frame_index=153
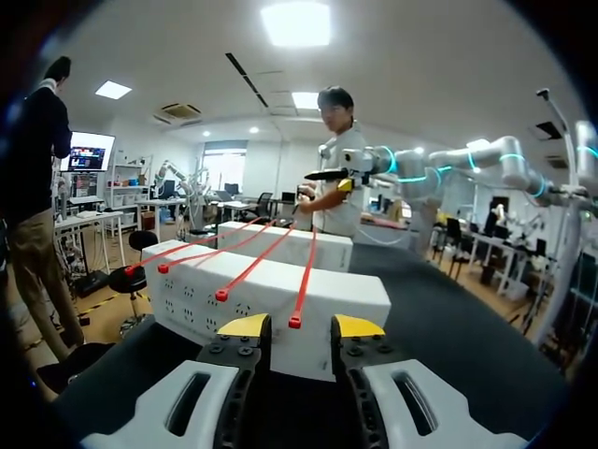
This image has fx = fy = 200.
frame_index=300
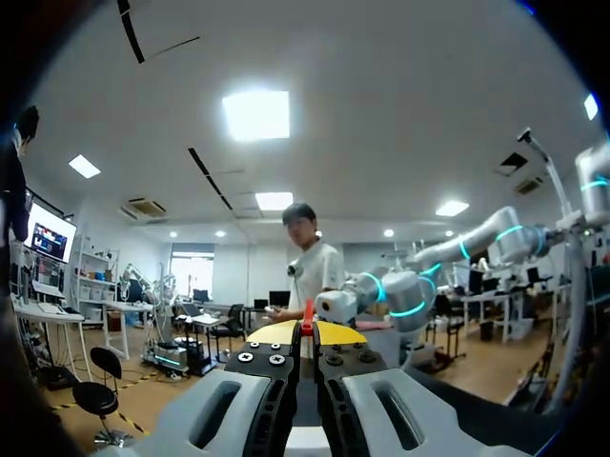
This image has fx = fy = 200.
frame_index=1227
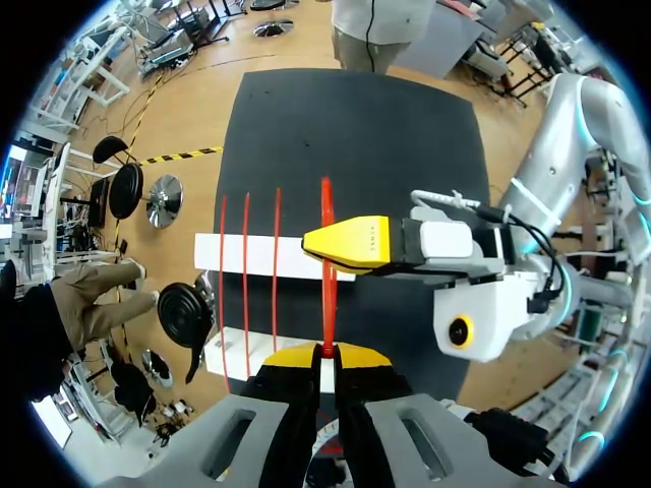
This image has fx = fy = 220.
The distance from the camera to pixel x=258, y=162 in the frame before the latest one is 2317 millimetres.
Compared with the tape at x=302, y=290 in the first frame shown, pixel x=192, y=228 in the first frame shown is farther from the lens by 2379 millimetres.
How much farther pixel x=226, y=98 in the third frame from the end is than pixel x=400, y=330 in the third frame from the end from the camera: 2458 millimetres.
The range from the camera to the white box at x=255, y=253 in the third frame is 329 millimetres.
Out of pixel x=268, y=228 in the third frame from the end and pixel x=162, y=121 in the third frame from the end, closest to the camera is pixel x=268, y=228 in the third frame from the end.
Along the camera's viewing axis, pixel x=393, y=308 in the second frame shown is 480 millimetres out.
